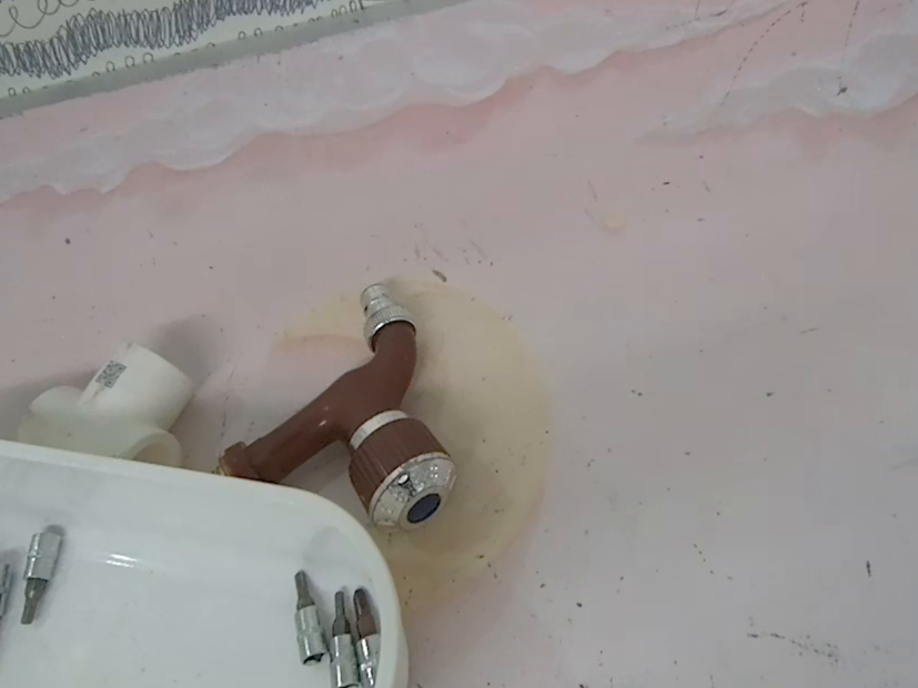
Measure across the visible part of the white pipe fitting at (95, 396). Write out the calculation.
Physical size ≈ 5.8 cm
Edge pixels: (48, 389), (183, 410)
Size in the image = √((183 - 48)² + (410 - 389)²) = 137 px
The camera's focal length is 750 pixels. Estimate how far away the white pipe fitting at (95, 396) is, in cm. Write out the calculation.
Depth = focal length × physical size / size in the image = 750 × 5.8 / 137 = 31.8 cm
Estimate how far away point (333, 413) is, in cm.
31.5
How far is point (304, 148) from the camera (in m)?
0.424
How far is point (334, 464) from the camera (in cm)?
32.7
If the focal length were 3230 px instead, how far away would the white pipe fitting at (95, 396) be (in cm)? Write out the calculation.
Depth = focal length × physical size / size in the image = 3230 × 5.8 / 137 = 136.7 cm
